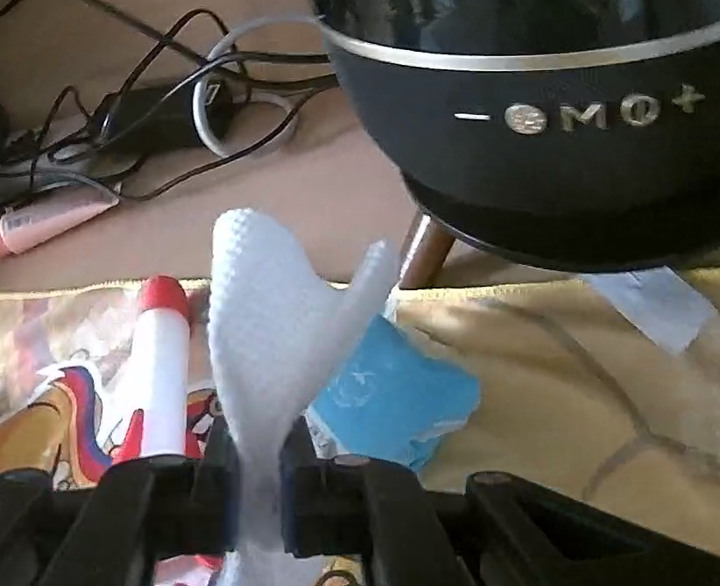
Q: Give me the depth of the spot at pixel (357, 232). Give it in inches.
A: 14.2
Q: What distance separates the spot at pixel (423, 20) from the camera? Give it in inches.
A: 7.4
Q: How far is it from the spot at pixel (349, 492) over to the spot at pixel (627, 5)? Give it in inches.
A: 5.9
